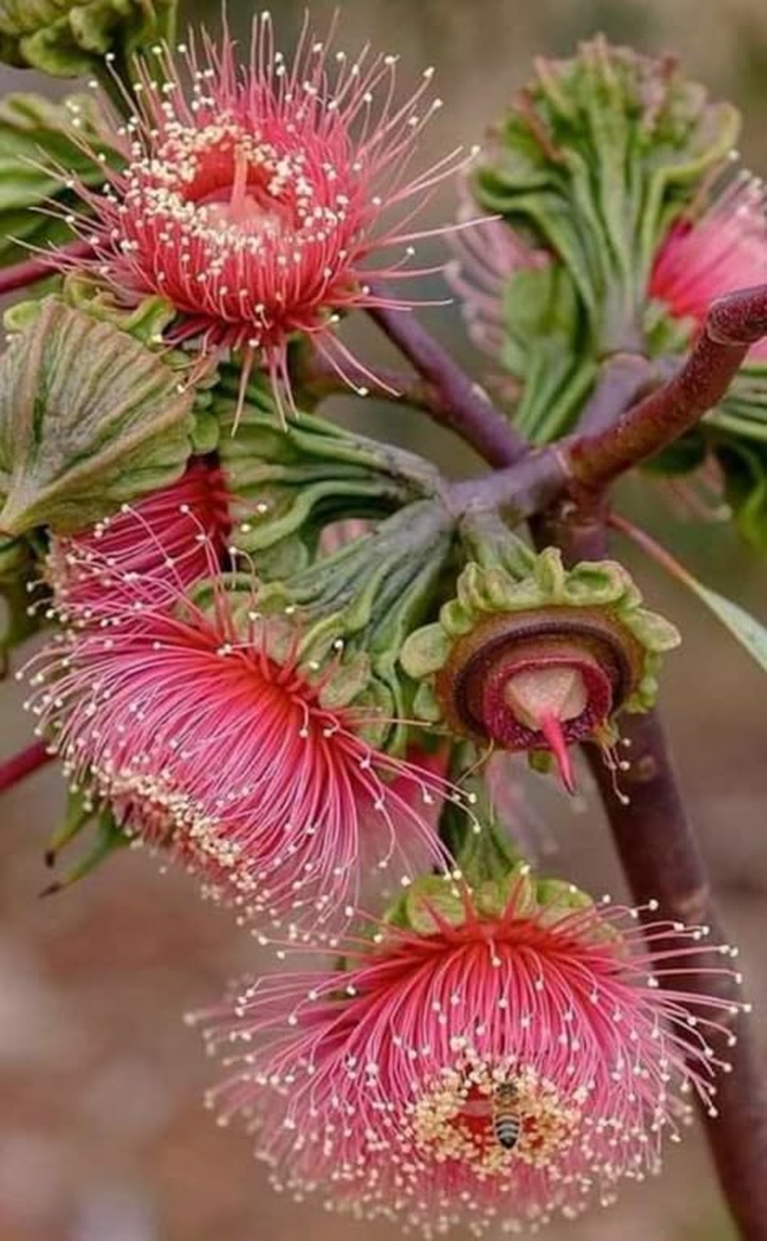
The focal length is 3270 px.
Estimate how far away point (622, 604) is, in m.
0.493
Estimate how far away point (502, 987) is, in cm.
52.3
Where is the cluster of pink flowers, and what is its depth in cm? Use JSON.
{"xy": [219, 720], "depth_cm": 52.2}
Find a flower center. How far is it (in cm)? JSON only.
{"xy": [494, 1118], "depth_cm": 51.8}
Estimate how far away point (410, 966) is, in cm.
53.2
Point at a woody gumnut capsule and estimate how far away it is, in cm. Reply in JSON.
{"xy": [538, 656], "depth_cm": 49.5}
